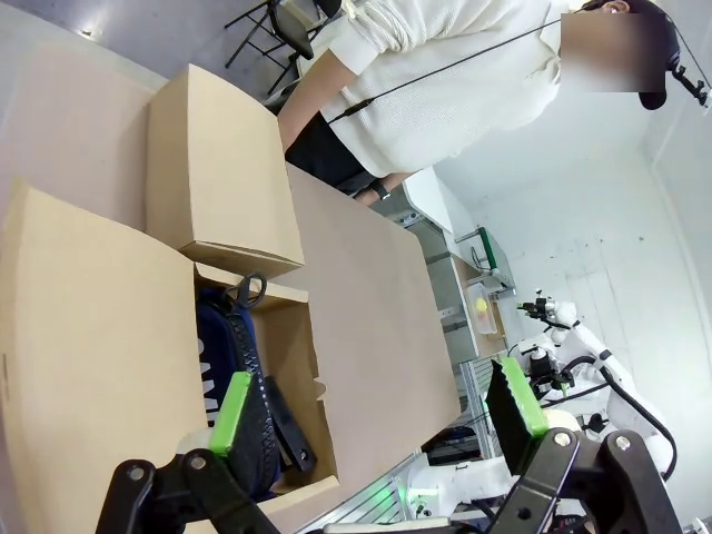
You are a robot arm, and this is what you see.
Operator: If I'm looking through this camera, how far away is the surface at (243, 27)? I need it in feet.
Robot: around 6.7 ft
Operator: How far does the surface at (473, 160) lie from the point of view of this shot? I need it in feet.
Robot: around 9.4 ft
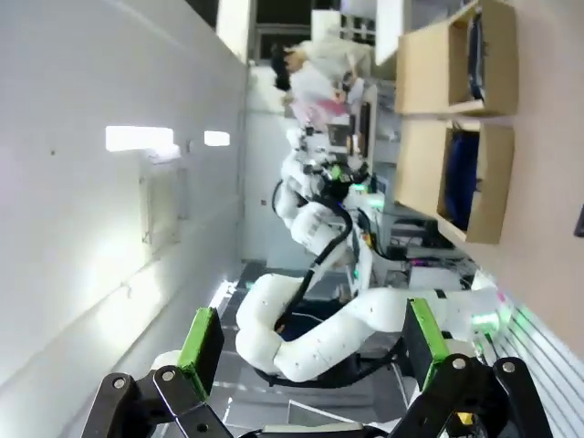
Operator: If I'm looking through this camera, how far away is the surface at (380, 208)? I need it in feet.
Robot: around 7.6 ft
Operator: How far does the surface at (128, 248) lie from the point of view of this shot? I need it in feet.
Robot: around 7.7 ft
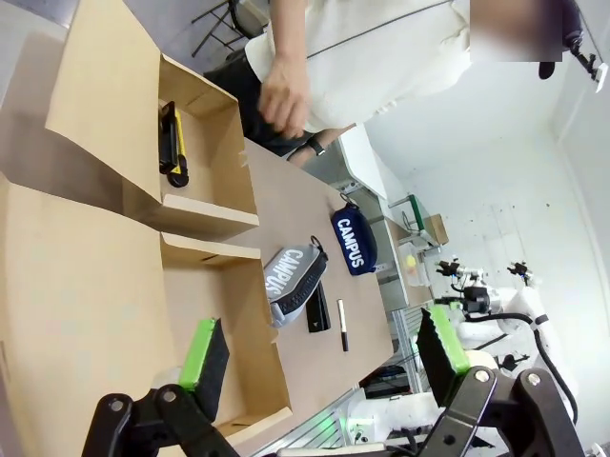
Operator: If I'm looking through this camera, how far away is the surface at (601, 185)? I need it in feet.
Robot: around 7.3 ft
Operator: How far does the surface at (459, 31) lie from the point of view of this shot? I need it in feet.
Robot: around 2.0 ft
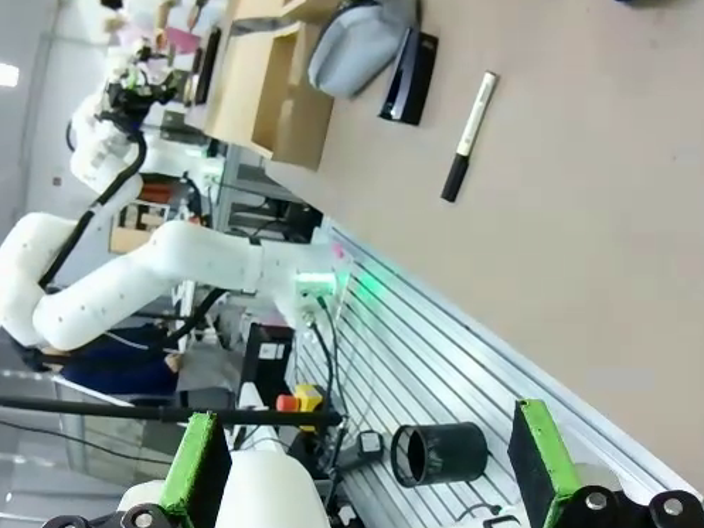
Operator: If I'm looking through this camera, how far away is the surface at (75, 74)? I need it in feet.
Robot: around 16.5 ft
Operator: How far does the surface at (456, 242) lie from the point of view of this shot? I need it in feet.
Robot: around 1.7 ft
